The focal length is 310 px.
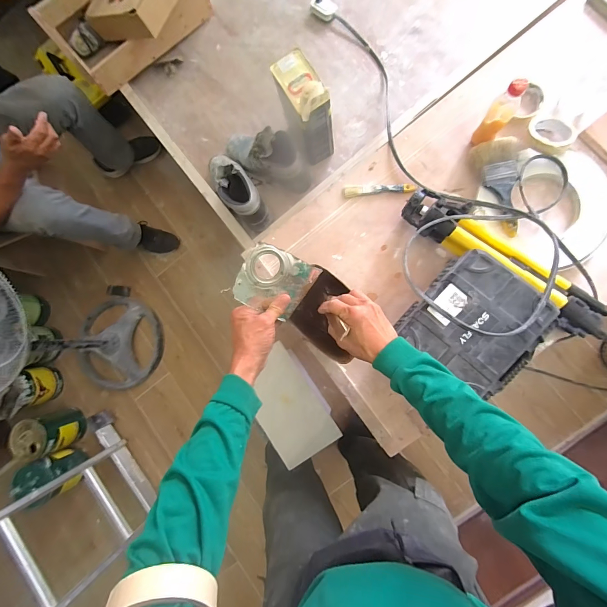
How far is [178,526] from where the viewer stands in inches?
12.19

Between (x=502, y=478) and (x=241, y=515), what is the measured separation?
1.320m

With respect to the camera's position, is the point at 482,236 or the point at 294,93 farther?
the point at 294,93

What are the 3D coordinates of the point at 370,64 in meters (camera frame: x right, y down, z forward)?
(0.211, -0.753, 0.992)

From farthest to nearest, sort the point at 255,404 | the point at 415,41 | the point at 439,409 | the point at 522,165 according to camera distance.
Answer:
the point at 415,41, the point at 522,165, the point at 255,404, the point at 439,409

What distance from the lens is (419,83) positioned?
3.144 feet

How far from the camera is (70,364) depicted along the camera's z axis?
1436 mm

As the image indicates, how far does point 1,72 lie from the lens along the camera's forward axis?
139.6 centimetres

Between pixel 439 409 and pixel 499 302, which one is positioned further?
pixel 499 302

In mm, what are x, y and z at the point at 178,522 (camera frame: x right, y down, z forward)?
(-124, 217, 311)

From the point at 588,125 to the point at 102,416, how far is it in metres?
1.890

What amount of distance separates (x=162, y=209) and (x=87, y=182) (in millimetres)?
369

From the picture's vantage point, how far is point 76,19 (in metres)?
0.978

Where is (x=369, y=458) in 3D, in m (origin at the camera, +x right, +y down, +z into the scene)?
(0.181, 0.421, 0.854)

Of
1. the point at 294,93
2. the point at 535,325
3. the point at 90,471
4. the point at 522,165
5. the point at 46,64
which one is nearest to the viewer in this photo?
the point at 535,325

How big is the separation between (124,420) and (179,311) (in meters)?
0.551

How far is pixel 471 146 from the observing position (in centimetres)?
73.1

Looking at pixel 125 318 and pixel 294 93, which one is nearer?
pixel 294 93

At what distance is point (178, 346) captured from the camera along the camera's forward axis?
1.407 m

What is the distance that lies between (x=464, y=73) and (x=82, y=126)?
1263mm

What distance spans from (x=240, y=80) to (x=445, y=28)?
2.173 feet

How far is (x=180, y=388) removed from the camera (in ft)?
4.599

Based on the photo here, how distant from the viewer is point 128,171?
148.1cm
